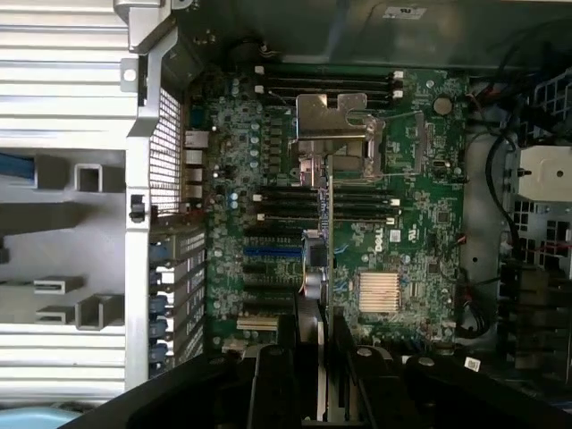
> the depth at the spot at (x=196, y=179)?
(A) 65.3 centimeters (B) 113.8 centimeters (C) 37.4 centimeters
C
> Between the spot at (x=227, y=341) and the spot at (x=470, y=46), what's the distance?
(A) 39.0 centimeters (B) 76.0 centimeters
A
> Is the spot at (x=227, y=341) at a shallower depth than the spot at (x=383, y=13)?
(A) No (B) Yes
A
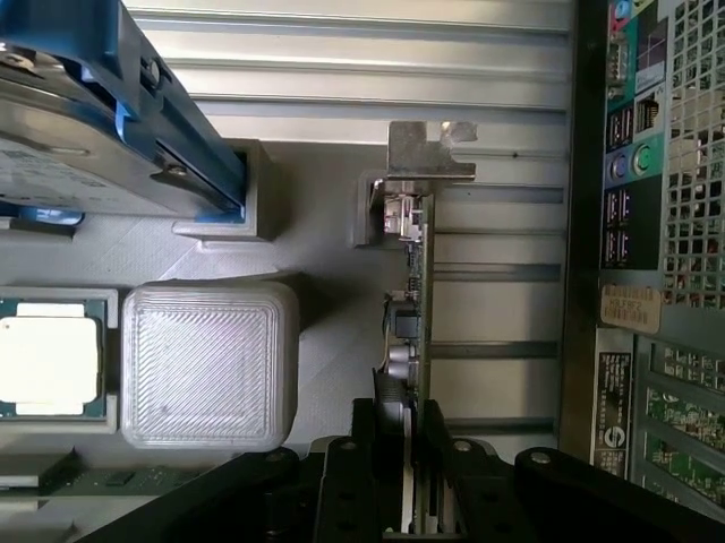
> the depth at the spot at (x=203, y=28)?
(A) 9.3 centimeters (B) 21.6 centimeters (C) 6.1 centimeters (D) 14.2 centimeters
B
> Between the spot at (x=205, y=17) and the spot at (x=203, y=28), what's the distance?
0.6 centimeters
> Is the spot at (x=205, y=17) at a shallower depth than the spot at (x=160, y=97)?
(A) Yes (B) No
B
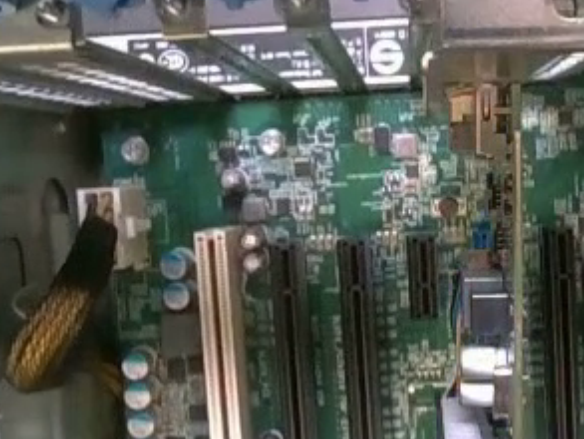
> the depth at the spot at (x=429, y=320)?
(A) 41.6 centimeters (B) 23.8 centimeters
B
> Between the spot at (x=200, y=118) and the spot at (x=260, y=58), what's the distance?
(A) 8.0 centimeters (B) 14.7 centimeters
A
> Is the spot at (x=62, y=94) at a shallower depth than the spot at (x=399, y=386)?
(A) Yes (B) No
A
